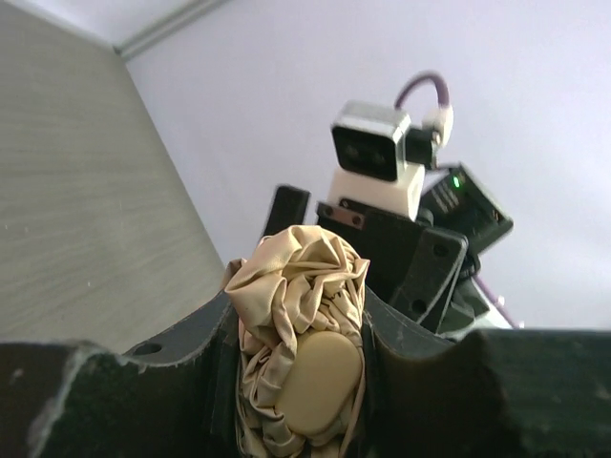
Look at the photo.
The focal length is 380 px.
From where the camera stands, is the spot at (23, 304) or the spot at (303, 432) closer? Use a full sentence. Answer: Comparing the spot at (23, 304) and the spot at (303, 432), the smaller distance from the camera belongs to the spot at (303, 432).
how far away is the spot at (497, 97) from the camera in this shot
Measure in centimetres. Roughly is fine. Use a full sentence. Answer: The distance from the camera to the spot at (497, 97) is 73 centimeters.
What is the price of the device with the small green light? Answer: The price of that device cannot be determined from the photograph.
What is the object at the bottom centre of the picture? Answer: It is a crumpled, light tan bundle that resembles gathered cloth, with a smooth, rounded tan part at its front.
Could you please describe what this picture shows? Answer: The picture shows a crumpled tan bundle between dark gripper parts, with black and white robotic equipment, a grey-brown surface and a pale wall behind it.
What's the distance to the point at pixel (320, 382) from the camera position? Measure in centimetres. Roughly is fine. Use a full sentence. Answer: The distance between the lens and the point at pixel (320, 382) is 9 centimeters.
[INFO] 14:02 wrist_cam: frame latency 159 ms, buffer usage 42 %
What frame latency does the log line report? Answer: 159 ms
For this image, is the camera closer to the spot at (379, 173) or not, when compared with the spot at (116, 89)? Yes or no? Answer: Yes.
